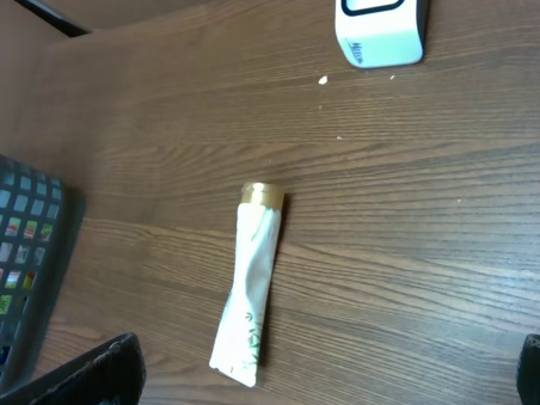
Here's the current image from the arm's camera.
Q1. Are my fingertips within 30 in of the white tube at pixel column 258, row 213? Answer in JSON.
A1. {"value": true}

